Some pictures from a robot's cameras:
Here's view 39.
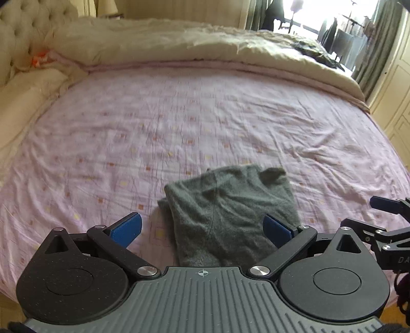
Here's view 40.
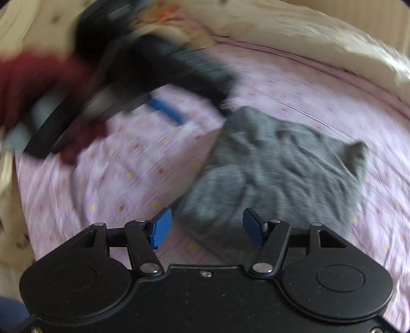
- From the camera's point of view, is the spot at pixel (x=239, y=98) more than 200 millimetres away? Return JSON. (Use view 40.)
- {"answer": true}
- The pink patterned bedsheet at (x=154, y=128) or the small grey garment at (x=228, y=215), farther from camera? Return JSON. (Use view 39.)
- {"answer": "pink patterned bedsheet"}
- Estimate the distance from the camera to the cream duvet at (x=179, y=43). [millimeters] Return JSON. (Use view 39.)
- {"answer_mm": 643}
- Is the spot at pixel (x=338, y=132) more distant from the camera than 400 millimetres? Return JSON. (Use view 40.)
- {"answer": false}
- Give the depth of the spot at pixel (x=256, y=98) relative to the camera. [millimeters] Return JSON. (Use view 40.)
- {"answer_mm": 350}
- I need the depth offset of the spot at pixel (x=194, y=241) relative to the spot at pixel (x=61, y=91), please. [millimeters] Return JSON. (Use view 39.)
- {"answer_mm": -295}
